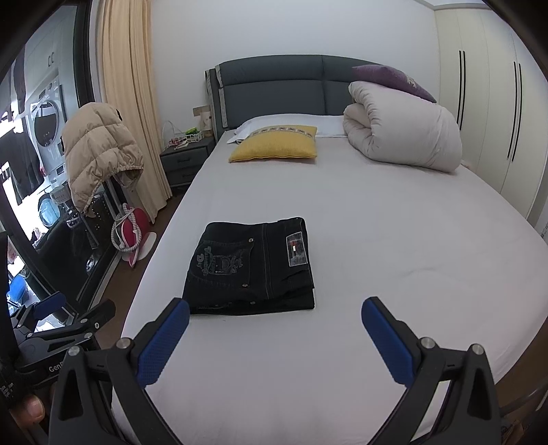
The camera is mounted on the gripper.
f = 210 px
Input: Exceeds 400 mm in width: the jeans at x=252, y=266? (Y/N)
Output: N.
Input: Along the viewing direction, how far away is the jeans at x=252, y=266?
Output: About 43.1 cm from the camera.
